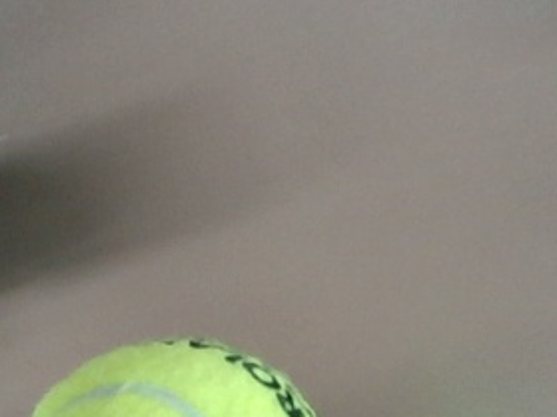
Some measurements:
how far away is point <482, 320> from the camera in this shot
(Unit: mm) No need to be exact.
About 463 millimeters

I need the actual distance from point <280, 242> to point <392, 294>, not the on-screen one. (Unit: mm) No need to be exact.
About 77 millimeters

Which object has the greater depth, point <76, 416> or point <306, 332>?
Point <306, 332>

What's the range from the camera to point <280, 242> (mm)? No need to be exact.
About 410 millimeters

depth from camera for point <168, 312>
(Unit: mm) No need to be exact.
About 431 millimeters

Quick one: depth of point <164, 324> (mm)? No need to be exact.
About 435 millimeters

